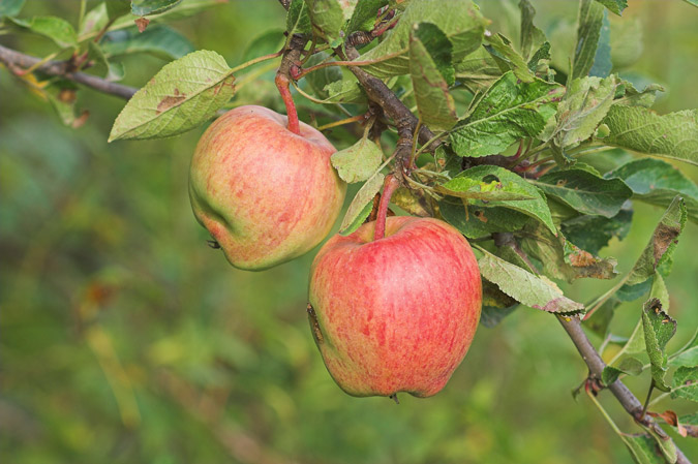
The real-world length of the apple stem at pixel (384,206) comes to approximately 27 millimeters.
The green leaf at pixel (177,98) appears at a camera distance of 405 millimeters.
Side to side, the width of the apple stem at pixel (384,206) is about 3 millimeters.
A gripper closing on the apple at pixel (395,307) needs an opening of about 69 millimeters.
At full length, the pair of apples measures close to 137 millimeters.
